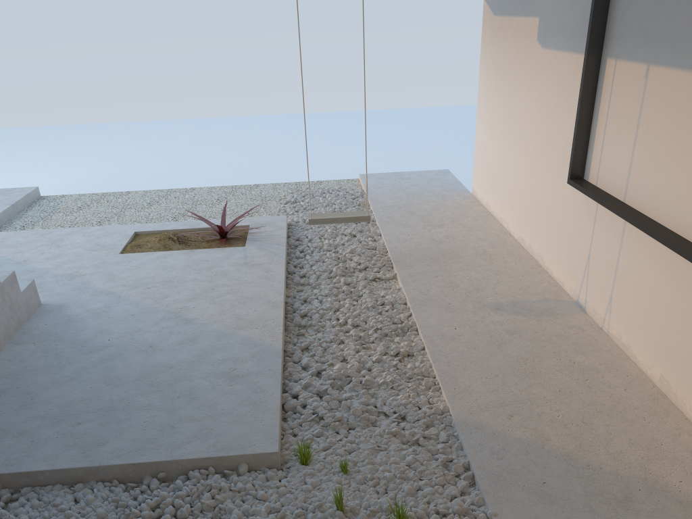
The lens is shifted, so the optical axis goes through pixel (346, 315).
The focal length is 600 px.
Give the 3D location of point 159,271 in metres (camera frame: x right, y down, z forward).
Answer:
(-1.40, -0.33, 4.47)

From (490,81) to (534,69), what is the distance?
3.50ft

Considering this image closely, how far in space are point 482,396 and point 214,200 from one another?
4.42 metres

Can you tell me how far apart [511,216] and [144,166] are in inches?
316

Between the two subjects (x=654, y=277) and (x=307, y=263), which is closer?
(x=654, y=277)

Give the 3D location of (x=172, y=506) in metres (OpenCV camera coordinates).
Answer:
(-0.71, 0.78, 2.45)

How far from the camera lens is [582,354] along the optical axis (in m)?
3.33

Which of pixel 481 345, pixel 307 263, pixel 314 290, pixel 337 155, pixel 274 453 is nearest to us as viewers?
pixel 274 453

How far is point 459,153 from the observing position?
1094 centimetres

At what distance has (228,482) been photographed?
2555 millimetres

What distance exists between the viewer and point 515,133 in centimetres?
481

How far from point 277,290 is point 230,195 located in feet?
9.59

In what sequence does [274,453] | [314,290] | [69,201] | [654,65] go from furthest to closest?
[69,201], [314,290], [654,65], [274,453]

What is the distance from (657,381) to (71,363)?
313 centimetres

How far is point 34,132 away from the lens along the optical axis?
1460 cm

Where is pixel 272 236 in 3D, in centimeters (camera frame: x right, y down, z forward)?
(-63, -68, 508)

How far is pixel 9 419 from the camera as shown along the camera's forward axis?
2.88m

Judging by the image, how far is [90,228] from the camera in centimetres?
543

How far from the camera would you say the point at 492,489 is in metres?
2.43

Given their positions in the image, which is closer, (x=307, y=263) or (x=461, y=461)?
(x=461, y=461)

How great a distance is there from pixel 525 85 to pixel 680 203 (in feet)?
7.25

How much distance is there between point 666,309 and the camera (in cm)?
291

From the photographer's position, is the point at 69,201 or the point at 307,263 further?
the point at 69,201
